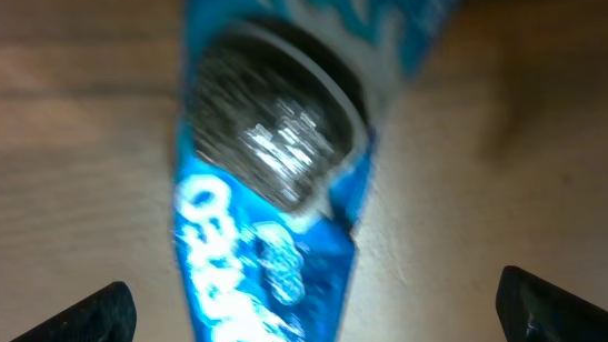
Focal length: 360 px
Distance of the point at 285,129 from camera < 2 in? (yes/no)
No.
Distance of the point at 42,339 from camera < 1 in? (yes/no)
No.
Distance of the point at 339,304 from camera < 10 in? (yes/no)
Yes.
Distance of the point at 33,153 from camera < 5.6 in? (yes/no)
Yes.
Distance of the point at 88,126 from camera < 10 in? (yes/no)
Yes.
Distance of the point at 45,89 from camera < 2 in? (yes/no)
No.
